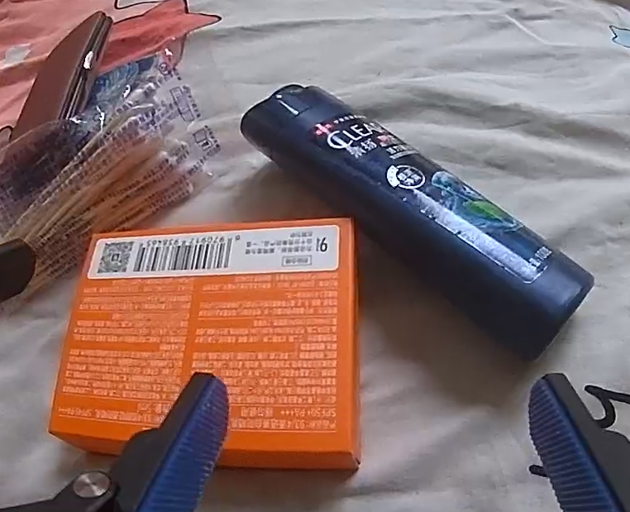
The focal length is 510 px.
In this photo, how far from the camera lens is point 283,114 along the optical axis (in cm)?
18.0

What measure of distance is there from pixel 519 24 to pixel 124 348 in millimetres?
241

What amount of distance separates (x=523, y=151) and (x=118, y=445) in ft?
0.605

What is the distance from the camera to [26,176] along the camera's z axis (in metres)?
0.212

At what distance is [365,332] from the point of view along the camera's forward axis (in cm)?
16.6

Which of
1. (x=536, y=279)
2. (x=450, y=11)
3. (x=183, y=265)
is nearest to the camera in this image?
(x=536, y=279)

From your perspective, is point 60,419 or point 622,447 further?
point 60,419

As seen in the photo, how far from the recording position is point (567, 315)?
0.130 m

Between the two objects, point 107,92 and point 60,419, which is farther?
point 107,92

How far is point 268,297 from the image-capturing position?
0.499 ft

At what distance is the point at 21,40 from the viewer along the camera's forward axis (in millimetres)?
299

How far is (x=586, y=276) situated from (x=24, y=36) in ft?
1.231

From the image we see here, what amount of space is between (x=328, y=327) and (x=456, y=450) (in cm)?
5.4

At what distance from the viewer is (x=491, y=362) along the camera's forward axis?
0.152 m

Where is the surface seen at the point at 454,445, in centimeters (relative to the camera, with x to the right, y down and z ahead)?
(4.1, 5.7, 14.2)

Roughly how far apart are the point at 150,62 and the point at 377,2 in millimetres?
128

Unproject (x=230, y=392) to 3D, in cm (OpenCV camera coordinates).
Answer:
(-2.4, 3.8, 13.8)

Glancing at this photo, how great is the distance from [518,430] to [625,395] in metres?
0.040

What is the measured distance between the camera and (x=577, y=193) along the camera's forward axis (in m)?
0.180

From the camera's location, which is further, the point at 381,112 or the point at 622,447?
the point at 381,112

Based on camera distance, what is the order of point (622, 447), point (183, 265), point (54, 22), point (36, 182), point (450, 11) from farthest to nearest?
point (54, 22)
point (450, 11)
point (36, 182)
point (183, 265)
point (622, 447)

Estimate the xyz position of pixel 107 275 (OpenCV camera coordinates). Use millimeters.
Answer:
(-72, 7, 166)

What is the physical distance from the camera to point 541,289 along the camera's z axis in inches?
5.25
